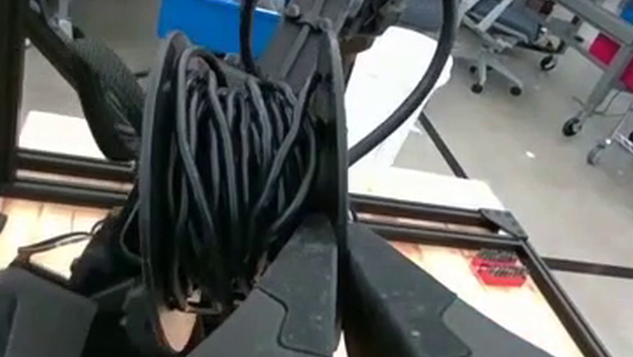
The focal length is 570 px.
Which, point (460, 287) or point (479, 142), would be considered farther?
point (479, 142)

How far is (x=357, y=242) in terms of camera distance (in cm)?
9.6

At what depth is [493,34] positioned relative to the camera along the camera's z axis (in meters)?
3.782

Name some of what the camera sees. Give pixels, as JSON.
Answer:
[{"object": "cords", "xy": [229, 170]}]

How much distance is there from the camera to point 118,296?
0.541 ft

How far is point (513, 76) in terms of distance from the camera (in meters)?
3.959

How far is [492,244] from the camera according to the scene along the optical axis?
33.76 inches

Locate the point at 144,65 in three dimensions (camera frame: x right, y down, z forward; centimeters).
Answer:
(-77.5, -50.6, 247.4)

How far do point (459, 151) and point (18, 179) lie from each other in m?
2.554

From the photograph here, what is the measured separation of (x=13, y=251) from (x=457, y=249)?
1.915 ft

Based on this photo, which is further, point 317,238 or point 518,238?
point 518,238

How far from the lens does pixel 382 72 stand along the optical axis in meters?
1.835

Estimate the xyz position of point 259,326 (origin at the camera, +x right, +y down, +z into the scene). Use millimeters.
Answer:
(-7, 17, 66)

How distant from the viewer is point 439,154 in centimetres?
287.0

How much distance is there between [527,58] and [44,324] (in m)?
4.805

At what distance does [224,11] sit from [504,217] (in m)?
1.418

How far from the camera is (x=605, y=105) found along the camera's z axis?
149.64 inches

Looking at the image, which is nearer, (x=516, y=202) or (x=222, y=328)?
(x=222, y=328)
